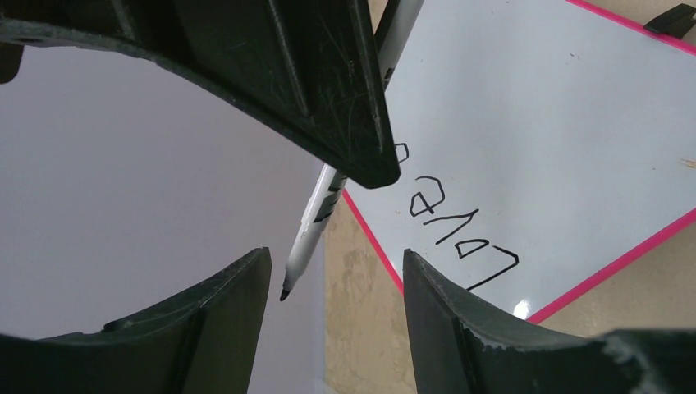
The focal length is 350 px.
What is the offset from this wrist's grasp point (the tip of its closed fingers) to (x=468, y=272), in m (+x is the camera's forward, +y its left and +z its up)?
(0.114, -0.093, -0.029)

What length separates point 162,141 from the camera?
23.79 inches

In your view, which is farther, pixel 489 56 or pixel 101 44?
pixel 489 56

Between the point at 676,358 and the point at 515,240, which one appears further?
the point at 515,240

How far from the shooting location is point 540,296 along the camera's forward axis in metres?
0.233

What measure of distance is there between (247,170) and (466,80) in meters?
0.476

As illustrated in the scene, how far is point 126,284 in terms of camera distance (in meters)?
0.566

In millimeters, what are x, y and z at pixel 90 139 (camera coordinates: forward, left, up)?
(541, 408, 95)

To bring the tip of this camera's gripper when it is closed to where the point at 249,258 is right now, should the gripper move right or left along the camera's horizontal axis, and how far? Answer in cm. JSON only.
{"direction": "left", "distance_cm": 3.1}

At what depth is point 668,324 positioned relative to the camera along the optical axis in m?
0.277

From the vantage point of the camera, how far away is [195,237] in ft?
2.067

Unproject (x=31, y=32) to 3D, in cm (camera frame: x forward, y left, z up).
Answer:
(8.9, 8.2, 4.3)

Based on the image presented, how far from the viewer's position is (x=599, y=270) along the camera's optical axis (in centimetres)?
22.3

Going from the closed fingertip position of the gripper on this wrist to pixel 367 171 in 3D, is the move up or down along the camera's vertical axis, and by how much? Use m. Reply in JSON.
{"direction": "up", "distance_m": 0.033}

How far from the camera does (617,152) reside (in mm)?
247

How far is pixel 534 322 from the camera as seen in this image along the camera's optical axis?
0.749 feet

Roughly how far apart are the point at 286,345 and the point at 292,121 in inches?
27.85

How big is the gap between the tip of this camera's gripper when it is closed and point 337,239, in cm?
55.0

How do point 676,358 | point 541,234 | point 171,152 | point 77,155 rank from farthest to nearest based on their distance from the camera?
1. point 171,152
2. point 77,155
3. point 541,234
4. point 676,358

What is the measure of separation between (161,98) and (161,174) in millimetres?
133

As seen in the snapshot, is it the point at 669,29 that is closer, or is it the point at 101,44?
the point at 101,44

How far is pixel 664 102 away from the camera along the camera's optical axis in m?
0.246

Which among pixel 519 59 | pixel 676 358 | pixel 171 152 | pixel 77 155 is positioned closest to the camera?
pixel 676 358

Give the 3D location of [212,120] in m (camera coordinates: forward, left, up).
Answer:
(0.654, 0.263, 0.149)

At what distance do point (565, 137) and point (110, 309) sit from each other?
0.652m

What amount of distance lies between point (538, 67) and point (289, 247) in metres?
0.560

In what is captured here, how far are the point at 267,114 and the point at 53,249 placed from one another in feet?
1.926
